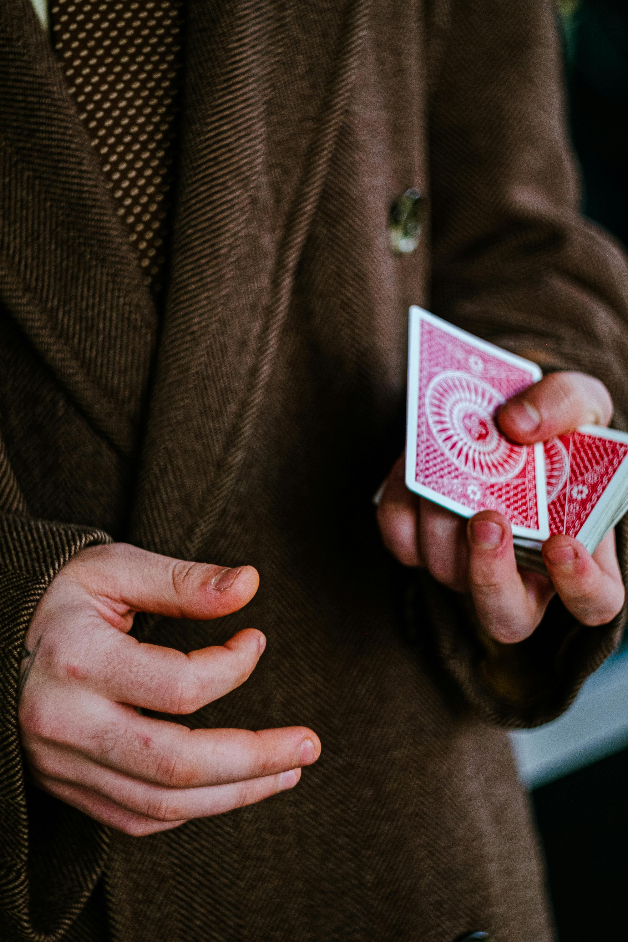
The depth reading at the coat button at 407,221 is 11.9 inches.
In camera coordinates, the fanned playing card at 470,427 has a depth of 10.6 inches.
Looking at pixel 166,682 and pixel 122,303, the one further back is pixel 122,303.
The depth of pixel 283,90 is 9.9 inches.
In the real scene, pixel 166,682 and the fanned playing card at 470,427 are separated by 6.0 inches, point to point.
